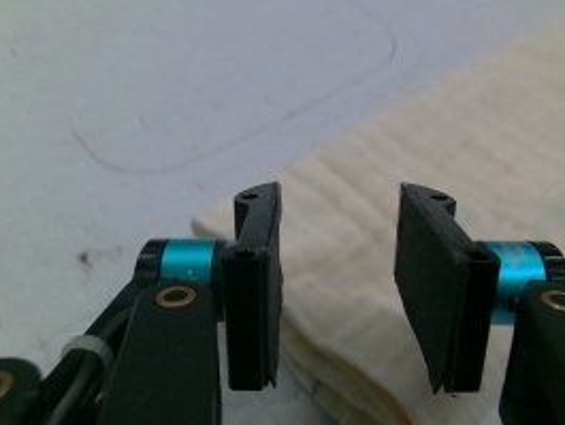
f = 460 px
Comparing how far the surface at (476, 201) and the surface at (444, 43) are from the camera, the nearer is the surface at (476, 201).
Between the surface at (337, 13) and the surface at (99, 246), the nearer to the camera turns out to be the surface at (99, 246).
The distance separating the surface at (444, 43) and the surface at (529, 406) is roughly 7.2 inches.
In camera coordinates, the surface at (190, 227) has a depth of 5.5 inches.
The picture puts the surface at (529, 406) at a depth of 2.6 inches.
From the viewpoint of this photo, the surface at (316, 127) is 6.9 inches away.
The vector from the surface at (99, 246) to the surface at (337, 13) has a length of 6.2 inches.
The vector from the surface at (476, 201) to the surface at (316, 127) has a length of 2.5 inches.
